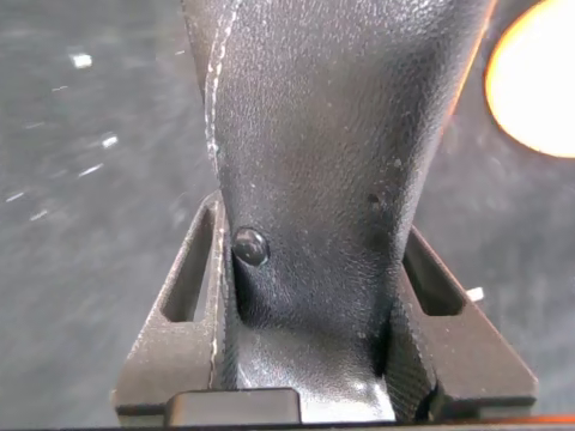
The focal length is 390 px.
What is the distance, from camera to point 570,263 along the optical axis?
27.3 centimetres

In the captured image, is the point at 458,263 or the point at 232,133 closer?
the point at 232,133

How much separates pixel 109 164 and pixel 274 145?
14.4 centimetres

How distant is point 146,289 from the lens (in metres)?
0.210

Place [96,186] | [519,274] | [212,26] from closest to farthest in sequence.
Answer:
1. [212,26]
2. [96,186]
3. [519,274]

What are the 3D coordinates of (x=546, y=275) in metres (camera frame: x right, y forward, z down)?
(0.175, 0.272, 0.041)

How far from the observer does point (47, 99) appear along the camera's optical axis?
0.167 m

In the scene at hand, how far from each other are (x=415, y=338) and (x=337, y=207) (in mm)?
28

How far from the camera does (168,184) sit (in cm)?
19.3

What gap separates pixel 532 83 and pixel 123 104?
0.628ft

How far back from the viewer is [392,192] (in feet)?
0.227

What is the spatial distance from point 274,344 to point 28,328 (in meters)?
0.183

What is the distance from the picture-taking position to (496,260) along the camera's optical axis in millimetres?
258

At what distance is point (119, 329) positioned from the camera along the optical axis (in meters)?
0.216

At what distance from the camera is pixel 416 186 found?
0.232 ft

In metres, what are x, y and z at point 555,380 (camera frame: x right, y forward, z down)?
(0.210, 0.316, 0.129)

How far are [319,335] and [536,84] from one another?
0.568ft

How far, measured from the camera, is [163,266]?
8.18 inches

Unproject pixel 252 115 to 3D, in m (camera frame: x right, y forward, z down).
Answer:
(-0.006, 0.066, -0.017)

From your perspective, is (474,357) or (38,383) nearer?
(474,357)

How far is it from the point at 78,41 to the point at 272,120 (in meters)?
0.144

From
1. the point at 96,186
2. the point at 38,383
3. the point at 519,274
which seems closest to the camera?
the point at 96,186

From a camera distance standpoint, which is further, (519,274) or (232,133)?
(519,274)
